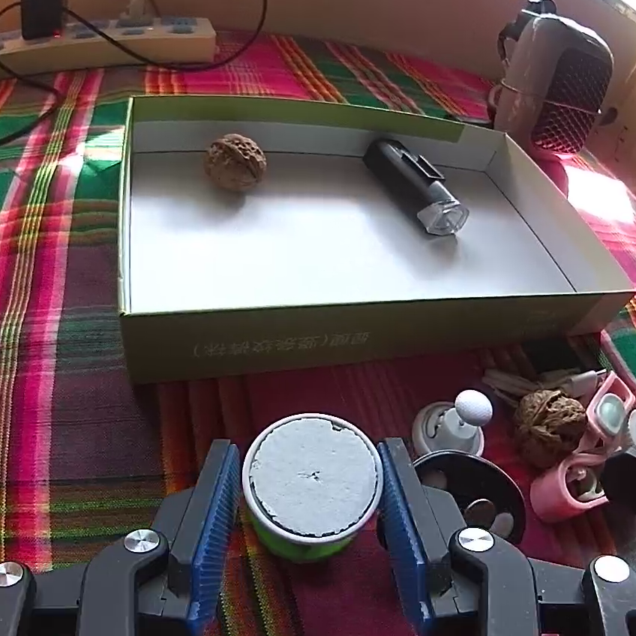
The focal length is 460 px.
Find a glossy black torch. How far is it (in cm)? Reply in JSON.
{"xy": [415, 187], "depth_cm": 22.7}
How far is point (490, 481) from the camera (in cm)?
12.4
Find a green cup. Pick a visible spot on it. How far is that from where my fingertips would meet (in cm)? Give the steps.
Where the fingertips would meet: at (304, 454), depth ≈ 13.1 cm
Green cup: at (310, 500), depth ≈ 10.3 cm
Ahead = object depth - fingertip depth = 10.3 - 13.1 = -2.8 cm
Right of the fingertips ≈ 0.1 cm
Down from the fingertips ≈ 0.4 cm
Total distance = √(ahead² + right² + down²) = √((-2.8)² + 0.1² + 0.4²) = 2.8 cm
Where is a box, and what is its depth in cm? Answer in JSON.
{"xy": [351, 328], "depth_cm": 14.8}
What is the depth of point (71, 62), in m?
0.294
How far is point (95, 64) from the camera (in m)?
0.302
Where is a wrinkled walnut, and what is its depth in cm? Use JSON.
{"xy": [236, 164], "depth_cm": 20.1}
